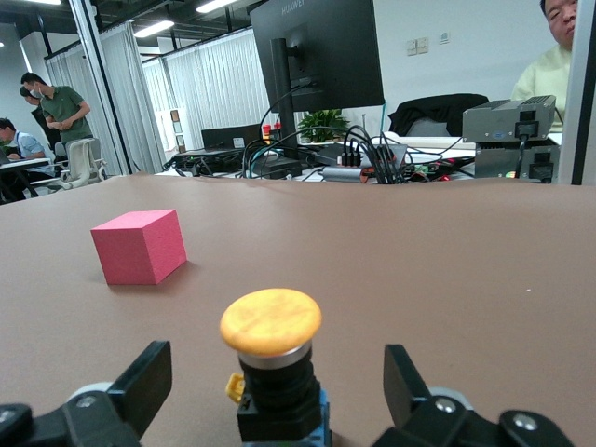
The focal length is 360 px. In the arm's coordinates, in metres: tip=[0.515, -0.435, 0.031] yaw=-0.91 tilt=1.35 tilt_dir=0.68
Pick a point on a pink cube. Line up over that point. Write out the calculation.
Pink cube: at (140, 246)
Going straight down, the gripper lands at: (278, 363)
Gap right in the image ≈ -0.140 m
Gap up in the image ≈ 0.178 m
Image right, in the arm's axes = (cos(yaw), sin(yaw)) = (cos(-0.91), sin(-0.91)) = (0.614, -0.790)
Image up, in the arm's axes = (-sin(yaw), cos(yaw)) = (0.790, 0.614)
Move = gap right × image right + gap up × image up = -0.140 × (0.614, -0.790) + 0.178 × (0.790, 0.614) = (0.055, 0.220) m
Target = tip + move = (0.515, -0.435) + (0.055, 0.220) = (0.570, -0.215) m
Length of the move = √(0.055² + 0.220²) = 0.227 m
Lined up to begin with (within 0.02 m)? 0.227 ≥ 0.02, so no
